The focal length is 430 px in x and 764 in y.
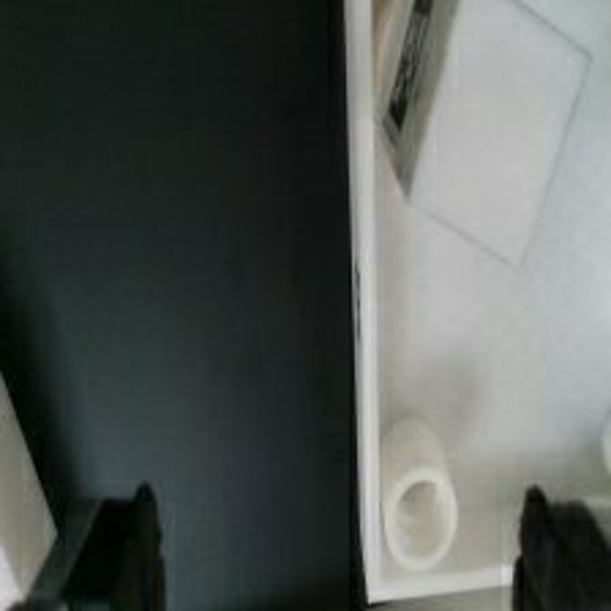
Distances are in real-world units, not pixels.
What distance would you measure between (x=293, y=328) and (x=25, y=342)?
0.428 ft

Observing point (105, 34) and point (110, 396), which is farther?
point (110, 396)

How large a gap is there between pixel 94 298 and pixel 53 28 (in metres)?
0.069

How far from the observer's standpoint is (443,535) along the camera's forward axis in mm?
203

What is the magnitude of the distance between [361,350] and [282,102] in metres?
0.069

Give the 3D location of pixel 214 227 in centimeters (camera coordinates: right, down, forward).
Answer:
(-4.4, -1.9, 19.8)

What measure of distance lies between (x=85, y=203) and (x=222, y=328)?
0.068 metres

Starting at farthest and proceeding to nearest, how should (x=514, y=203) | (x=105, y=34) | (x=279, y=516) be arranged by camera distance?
(x=279, y=516) → (x=105, y=34) → (x=514, y=203)

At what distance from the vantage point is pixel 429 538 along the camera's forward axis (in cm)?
20.7

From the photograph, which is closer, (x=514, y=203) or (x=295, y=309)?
(x=514, y=203)

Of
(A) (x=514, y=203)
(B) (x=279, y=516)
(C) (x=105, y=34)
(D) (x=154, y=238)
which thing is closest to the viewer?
(A) (x=514, y=203)

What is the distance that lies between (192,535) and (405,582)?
115 millimetres

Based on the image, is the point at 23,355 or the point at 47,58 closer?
the point at 47,58

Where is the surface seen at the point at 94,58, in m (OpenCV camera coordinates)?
(-0.091, -0.057, 0.182)

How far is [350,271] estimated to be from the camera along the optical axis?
0.204m

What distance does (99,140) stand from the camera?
189 mm

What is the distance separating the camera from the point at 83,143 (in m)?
0.189

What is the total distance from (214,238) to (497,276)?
0.133m

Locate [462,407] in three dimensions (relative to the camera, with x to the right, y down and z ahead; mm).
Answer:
(77, 30, 217)

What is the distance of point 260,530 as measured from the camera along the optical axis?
0.239 metres

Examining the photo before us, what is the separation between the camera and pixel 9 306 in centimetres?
20.7

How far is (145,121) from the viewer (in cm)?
18.7

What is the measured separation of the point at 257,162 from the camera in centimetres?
19.2
